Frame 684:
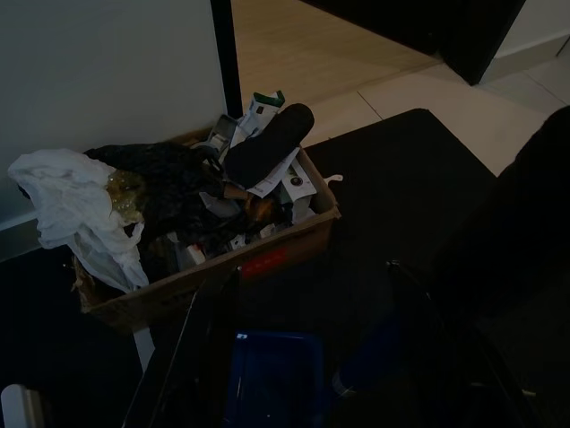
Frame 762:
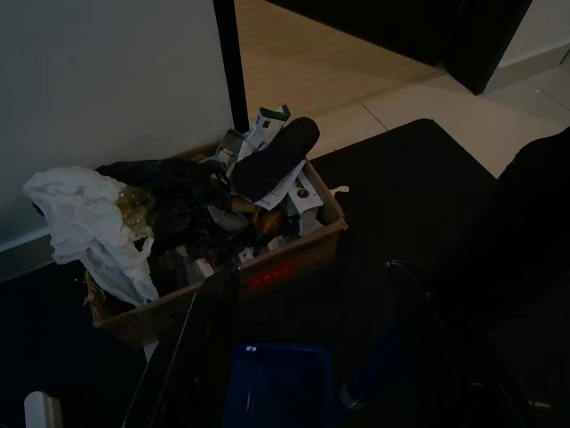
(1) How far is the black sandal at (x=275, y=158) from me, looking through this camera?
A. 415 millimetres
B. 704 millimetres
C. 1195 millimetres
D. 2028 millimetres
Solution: B.
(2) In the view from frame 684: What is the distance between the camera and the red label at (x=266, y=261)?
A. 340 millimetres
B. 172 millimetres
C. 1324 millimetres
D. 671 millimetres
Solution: D.
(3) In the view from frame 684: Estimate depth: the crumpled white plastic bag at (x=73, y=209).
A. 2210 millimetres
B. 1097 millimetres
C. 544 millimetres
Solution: C.
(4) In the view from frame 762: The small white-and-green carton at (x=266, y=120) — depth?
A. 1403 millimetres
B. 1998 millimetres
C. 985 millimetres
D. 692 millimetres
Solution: D.
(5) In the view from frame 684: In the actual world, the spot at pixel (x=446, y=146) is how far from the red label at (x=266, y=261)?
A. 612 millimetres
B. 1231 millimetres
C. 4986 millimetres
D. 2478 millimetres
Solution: A.
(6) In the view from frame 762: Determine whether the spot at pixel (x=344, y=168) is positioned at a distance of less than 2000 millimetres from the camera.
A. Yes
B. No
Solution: A.
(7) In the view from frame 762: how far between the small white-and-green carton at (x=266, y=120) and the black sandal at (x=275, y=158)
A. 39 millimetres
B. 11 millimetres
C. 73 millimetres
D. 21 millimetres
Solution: C.
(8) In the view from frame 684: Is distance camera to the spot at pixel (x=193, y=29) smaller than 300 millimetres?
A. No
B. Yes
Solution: A.
